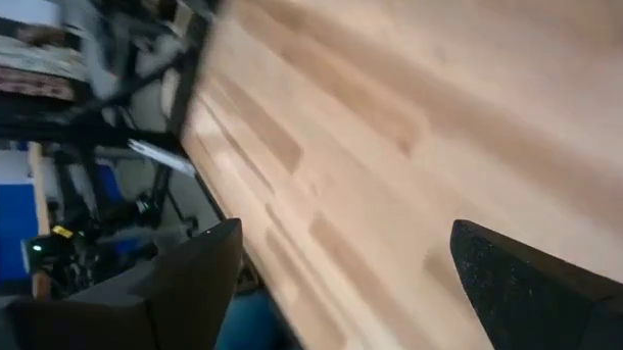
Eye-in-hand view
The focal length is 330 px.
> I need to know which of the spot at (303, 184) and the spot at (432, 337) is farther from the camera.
The spot at (303, 184)
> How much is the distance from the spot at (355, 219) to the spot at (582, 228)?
~24.6 cm
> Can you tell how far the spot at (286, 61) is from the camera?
~54.0 cm
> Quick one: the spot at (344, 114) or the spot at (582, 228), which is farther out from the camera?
The spot at (344, 114)
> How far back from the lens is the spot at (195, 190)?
~76.1 cm
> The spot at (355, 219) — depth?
~45.3 cm
